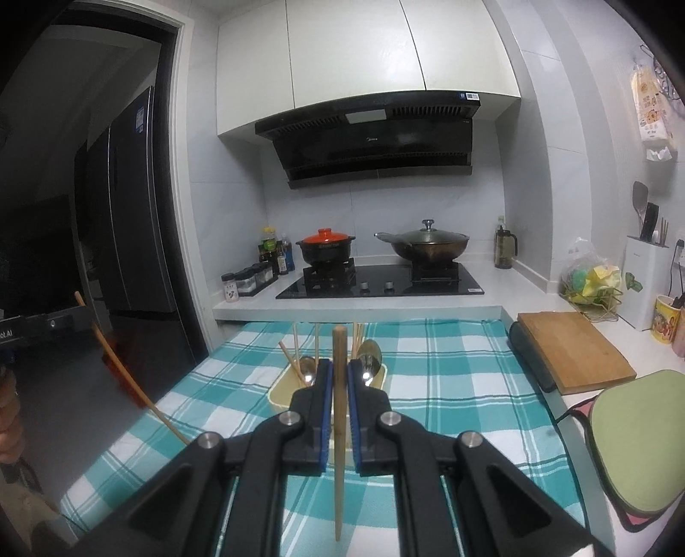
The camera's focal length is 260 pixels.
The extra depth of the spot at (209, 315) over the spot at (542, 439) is 65 centimetres.
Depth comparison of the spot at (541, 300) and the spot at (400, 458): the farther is the spot at (541, 300).
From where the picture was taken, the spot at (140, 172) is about 78 centimetres away.
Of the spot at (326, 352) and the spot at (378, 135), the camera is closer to the spot at (326, 352).
